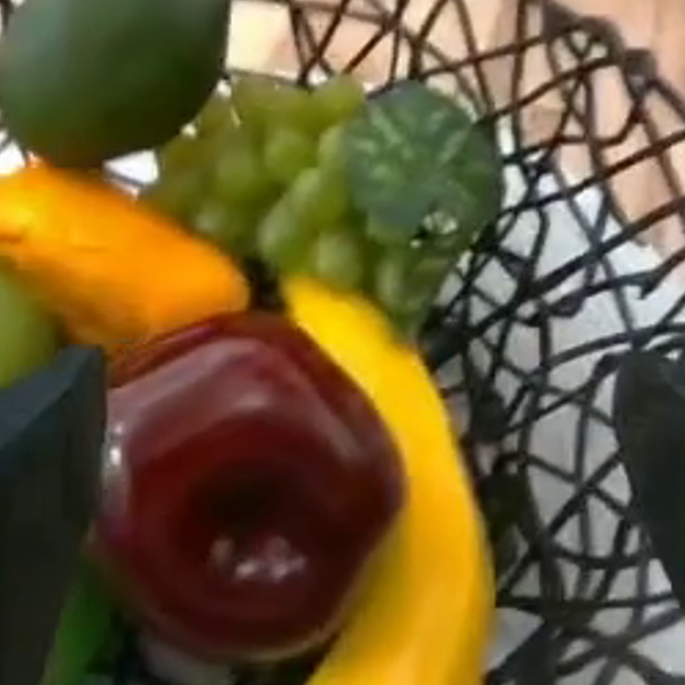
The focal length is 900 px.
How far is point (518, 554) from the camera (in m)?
0.260
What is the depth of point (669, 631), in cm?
24.5
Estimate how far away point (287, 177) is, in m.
0.282
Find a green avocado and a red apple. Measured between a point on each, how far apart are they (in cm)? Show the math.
Green avocado: pixel (114, 39), depth ≈ 28.3 cm
Red apple: pixel (254, 471), depth ≈ 18.1 cm
Difference across the image ≈ 12.0 cm
Depth difference = 28.3 - 18.1 = 10.2 cm
Straight-line distance = sqrt(difference across the image^2 + depth difference^2) = sqrt(12.0^2 + 10.2^2) = 15.7 cm
